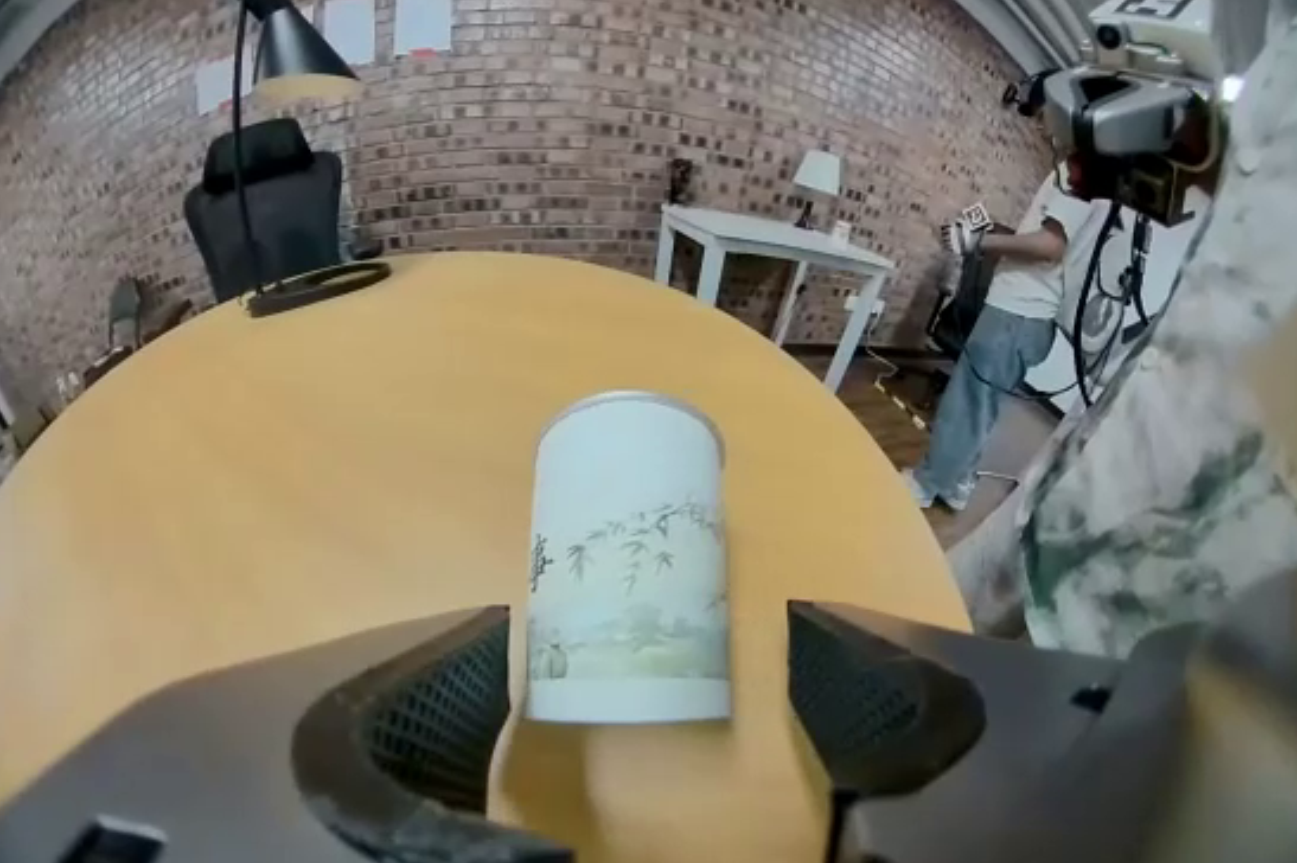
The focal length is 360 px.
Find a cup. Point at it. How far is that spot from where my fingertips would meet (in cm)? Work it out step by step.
Where the fingertips would meet: at (669, 606), depth ~ 11.0 cm
Cup: at (627, 555), depth ~ 8.9 cm
Forward = object depth - fingertip depth = 8.9 - 11.0 = -2.1 cm
Right of the fingertips ~ -1.3 cm
Down from the fingertips ~ -2.4 cm
Straight-line distance = sqrt(forward**2 + right**2 + down**2) = sqrt((-2.1)**2 + (-1.3)**2 + (-2.4)**2) = 3.4 cm
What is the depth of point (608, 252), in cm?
146.3
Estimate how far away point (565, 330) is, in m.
0.315
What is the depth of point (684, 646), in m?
0.078
